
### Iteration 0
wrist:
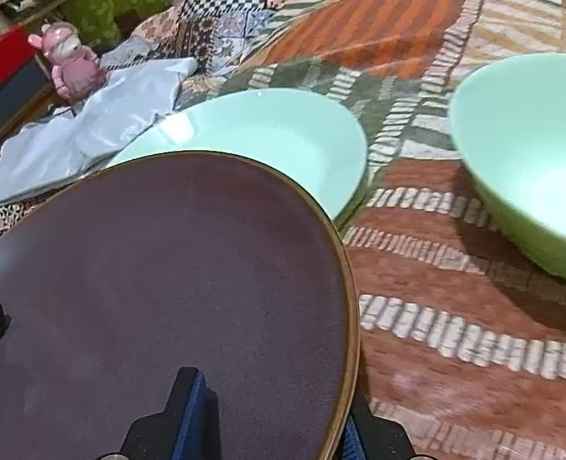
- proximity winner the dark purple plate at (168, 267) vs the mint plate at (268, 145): The dark purple plate.
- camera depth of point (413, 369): 145 mm.
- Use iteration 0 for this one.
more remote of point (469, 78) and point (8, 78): Point (8, 78).
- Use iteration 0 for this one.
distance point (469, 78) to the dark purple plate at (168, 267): 159 mm.

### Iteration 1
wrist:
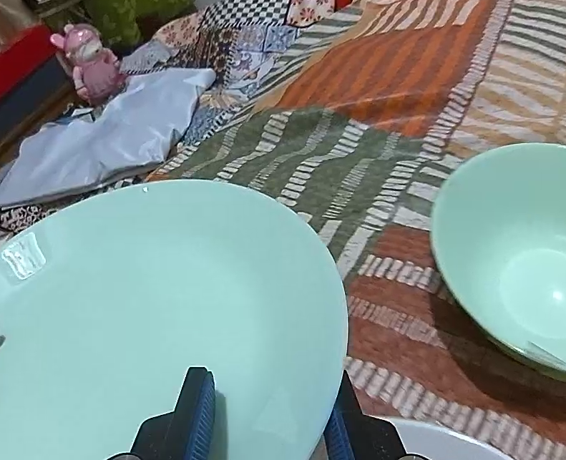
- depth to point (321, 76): 434 mm.

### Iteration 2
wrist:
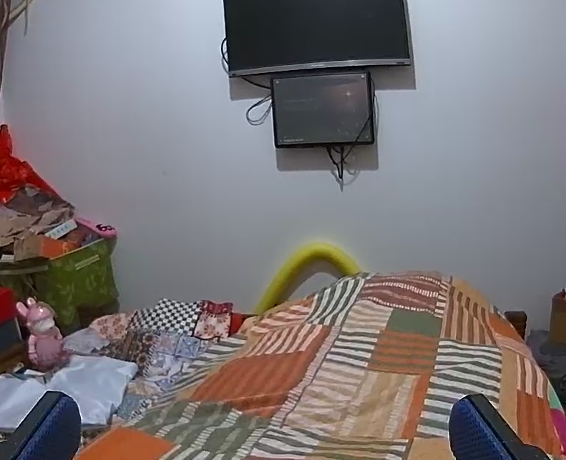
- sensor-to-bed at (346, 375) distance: 722 mm.
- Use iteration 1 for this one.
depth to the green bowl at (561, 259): 221 mm.
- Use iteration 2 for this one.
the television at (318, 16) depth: 1625 mm.
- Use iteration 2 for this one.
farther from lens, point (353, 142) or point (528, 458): Point (353, 142).
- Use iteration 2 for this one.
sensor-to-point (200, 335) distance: 1270 mm.
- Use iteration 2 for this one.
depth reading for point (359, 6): 1583 mm.
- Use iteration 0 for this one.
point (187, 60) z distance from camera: 851 mm.
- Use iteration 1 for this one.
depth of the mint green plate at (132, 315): 151 mm.
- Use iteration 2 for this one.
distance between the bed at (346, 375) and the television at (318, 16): 1427 mm.
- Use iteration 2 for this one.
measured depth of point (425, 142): 1695 mm.
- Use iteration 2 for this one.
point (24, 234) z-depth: 1691 mm.
